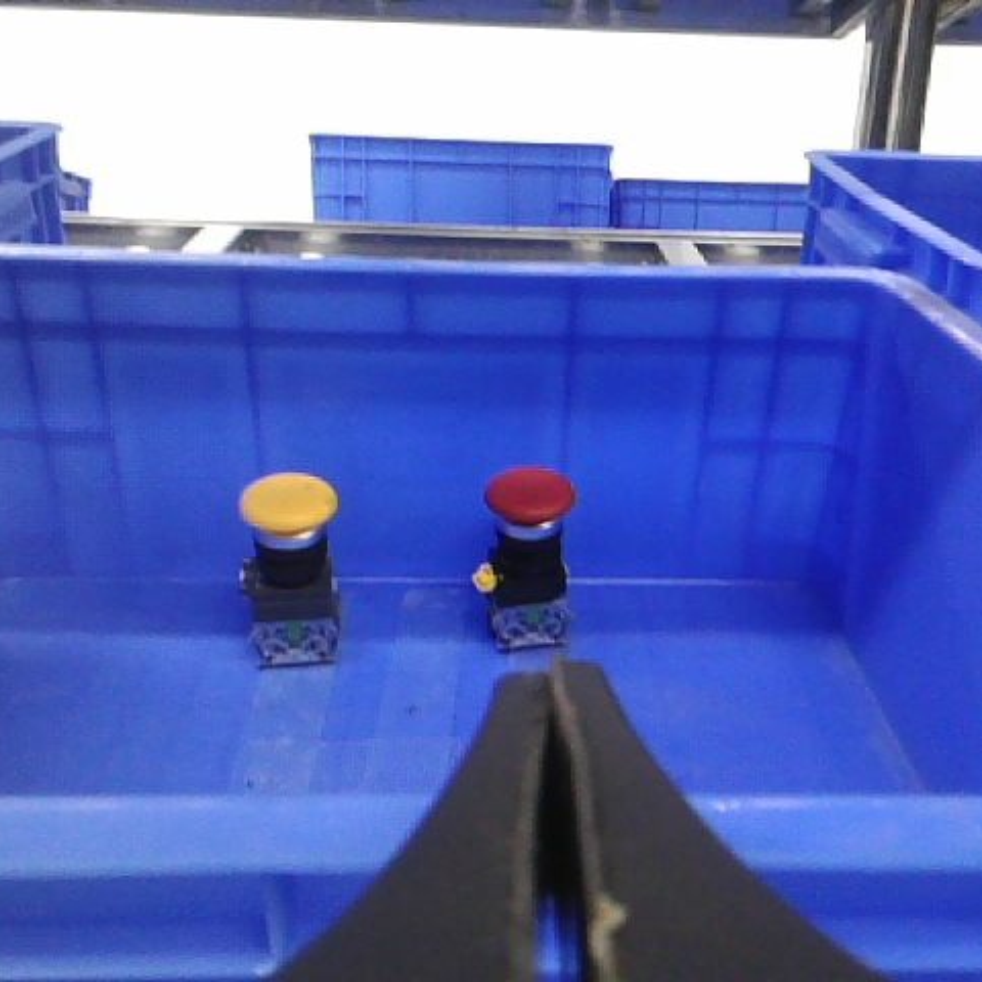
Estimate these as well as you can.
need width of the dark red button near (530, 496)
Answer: 4 cm
